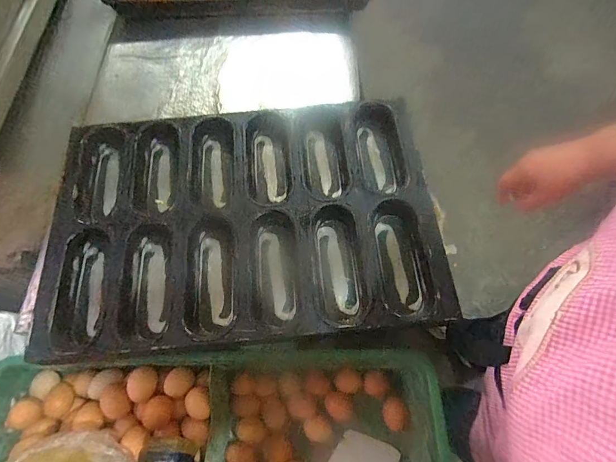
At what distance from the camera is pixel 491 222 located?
127.9cm

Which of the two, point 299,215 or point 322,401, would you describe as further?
point 322,401

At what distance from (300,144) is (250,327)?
322mm

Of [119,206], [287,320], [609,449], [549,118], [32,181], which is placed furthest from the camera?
[549,118]

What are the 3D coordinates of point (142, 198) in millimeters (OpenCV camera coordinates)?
(-282, -55, 613)

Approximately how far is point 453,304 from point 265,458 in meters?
0.399

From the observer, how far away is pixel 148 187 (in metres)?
0.624

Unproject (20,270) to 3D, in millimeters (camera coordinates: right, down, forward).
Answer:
(-505, 69, 631)

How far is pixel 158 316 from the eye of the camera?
0.550 m

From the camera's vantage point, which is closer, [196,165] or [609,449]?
[609,449]

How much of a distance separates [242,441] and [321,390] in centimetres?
15.8

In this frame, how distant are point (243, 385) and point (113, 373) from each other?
0.213m

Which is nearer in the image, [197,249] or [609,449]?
[609,449]

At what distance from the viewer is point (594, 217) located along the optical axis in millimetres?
1184

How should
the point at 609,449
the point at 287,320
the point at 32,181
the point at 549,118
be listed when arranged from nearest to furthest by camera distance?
the point at 609,449, the point at 287,320, the point at 32,181, the point at 549,118

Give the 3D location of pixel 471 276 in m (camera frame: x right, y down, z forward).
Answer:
(0.576, 0.159, 1.278)

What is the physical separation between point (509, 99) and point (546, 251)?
0.947m

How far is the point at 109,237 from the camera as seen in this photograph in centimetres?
57.2

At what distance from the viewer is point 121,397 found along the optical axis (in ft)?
1.842

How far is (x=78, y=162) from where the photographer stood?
23.75 inches

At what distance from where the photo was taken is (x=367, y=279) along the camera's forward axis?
534 mm

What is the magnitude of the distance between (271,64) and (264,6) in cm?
24.6

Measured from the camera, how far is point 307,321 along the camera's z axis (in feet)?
1.758
